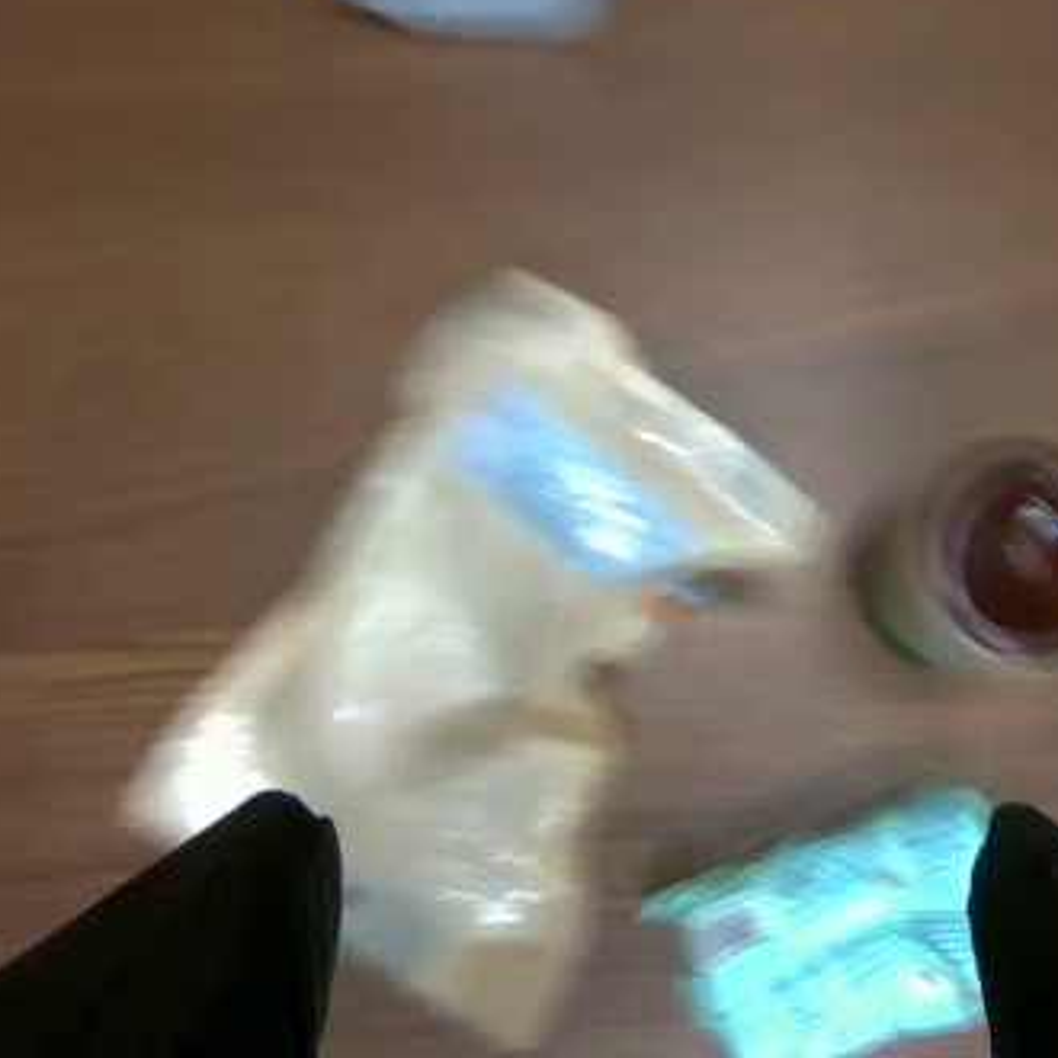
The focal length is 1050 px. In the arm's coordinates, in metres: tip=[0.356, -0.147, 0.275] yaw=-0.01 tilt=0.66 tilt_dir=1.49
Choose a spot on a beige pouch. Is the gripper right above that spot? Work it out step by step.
Beige pouch: pixel (559, 501)
Where the gripper would land: (599, 738)
Offset right in the image ≈ -0.015 m
Offset up in the image ≈ 0.072 m
Image right, in the arm's axes = (cos(yaw), sin(yaw)) = (cos(-0.01), sin(-0.01)) = (1.000, -0.010)
Image up, in the arm's axes = (-sin(yaw), cos(yaw)) = (0.010, 1.000)
Move = offset right × image right + offset up × image up = -0.015 × (1.000, -0.010) + 0.072 × (0.010, 1.000) = (-0.014, 0.072) m
New position = tip + move = (0.356, -0.147) + (-0.014, 0.072) = (0.342, -0.075) m
Length of the move = √((-0.014)² + 0.072²) = 0.073 m
Lined up (within 0.02 m)? 0.073 ≥ 0.02, so no
